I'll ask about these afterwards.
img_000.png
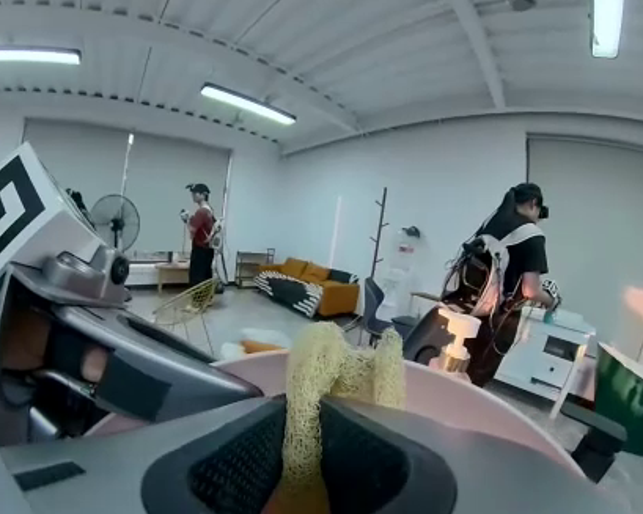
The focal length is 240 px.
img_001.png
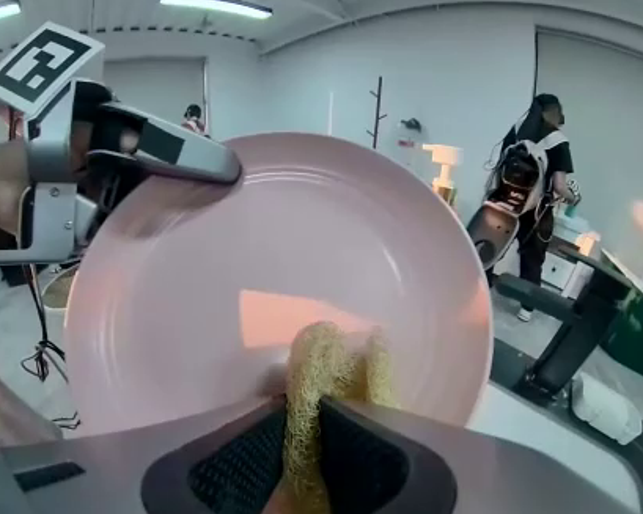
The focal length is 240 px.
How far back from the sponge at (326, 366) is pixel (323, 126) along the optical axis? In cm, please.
Something like 313 centimeters.
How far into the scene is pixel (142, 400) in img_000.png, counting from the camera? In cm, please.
Pixel (142, 400) in img_000.png sits about 7 centimeters away.
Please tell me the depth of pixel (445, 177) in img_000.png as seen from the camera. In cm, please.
It's roughly 256 centimeters from the lens.
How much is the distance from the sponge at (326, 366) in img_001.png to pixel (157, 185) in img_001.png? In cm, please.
Around 17 centimeters, point to point.
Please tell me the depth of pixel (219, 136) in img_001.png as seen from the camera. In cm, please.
Maybe 368 centimeters.
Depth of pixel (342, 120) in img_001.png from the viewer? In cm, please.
It's roughly 301 centimeters from the lens.
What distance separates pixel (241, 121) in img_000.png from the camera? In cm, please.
360 centimeters or so.
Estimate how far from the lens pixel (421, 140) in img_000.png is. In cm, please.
Approximately 276 centimeters.
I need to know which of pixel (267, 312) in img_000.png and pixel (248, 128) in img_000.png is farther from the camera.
Pixel (248, 128) in img_000.png lies farther out.
